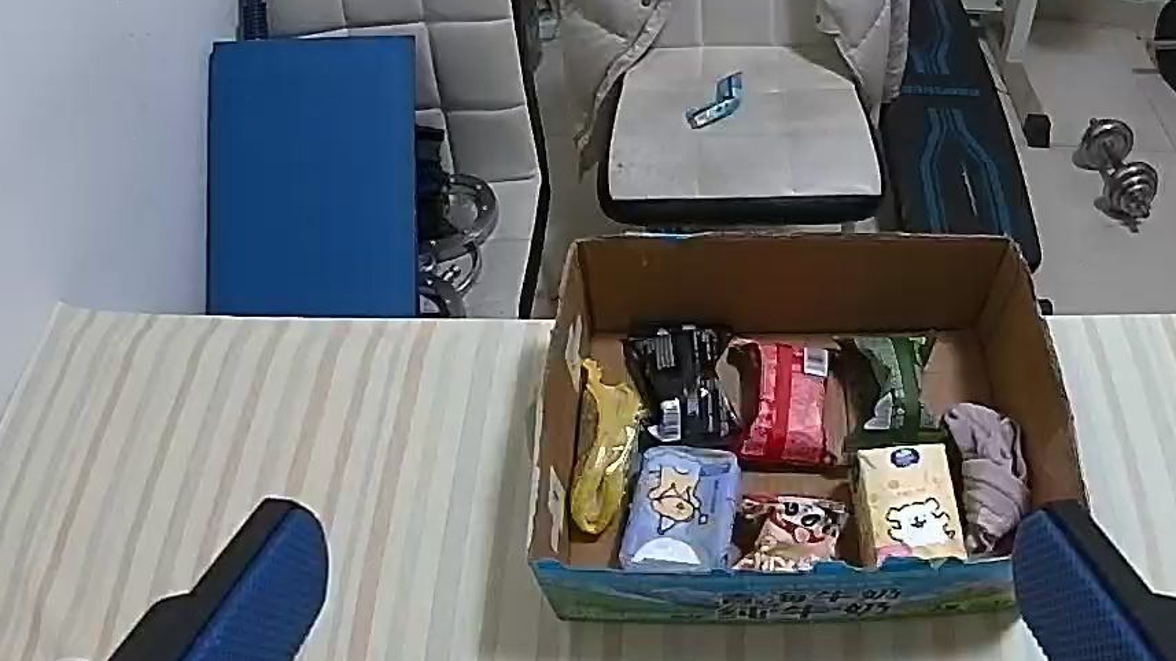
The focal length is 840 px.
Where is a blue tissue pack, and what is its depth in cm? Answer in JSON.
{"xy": [678, 505], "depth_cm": 53.5}
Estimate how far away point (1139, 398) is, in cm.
61.5
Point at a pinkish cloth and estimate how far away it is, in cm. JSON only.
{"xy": [991, 468], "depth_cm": 52.7}
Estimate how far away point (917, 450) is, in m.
0.538
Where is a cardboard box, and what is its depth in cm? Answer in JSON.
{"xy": [1039, 351], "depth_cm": 53.2}
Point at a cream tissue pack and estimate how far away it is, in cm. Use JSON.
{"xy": [911, 502], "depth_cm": 51.1}
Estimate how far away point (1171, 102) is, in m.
2.005
